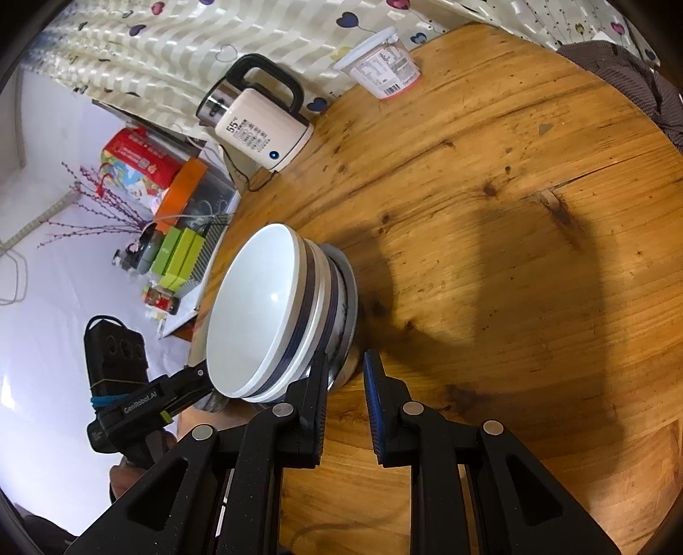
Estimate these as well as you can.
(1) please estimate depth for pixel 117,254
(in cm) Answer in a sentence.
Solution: Pixel 117,254 sits about 93.0 centimetres away.
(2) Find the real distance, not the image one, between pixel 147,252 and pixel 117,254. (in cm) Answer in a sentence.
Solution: My estimate is 59.7 centimetres.
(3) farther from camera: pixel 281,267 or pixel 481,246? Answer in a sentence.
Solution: Pixel 281,267 is more distant.
